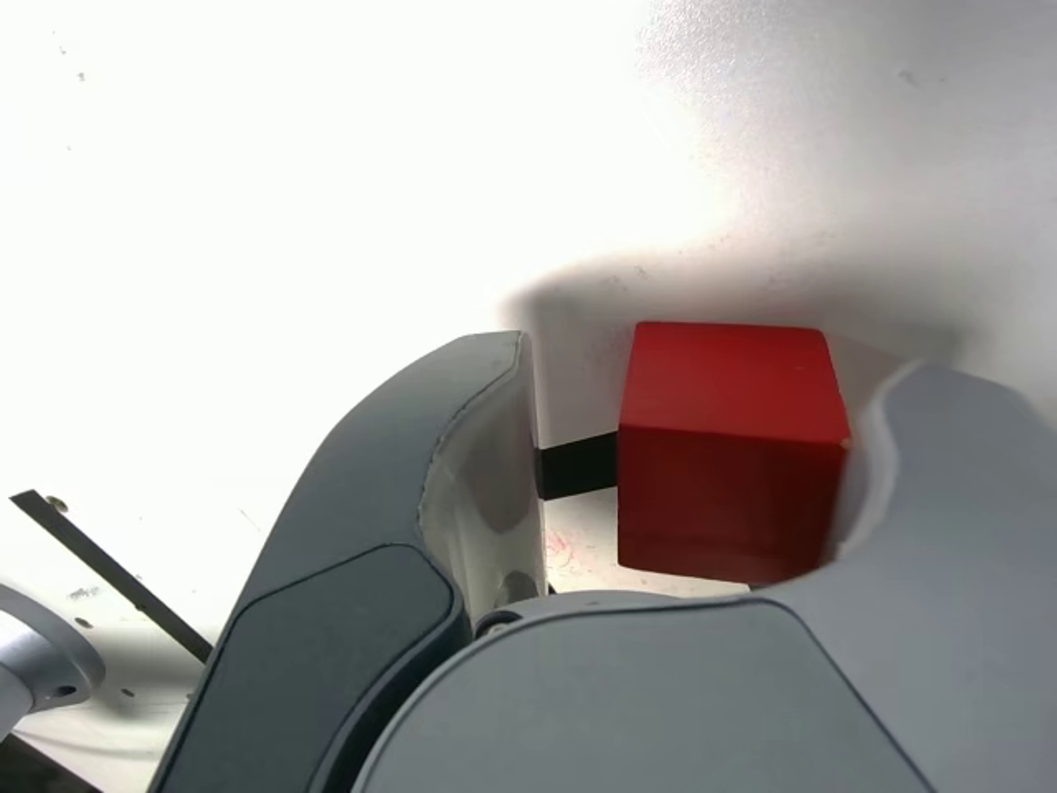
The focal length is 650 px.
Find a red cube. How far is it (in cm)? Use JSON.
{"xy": [735, 433], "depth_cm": 11.0}
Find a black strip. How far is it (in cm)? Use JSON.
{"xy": [582, 466], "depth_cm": 18.0}
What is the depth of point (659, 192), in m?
0.130
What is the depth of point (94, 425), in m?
0.223
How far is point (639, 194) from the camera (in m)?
0.131
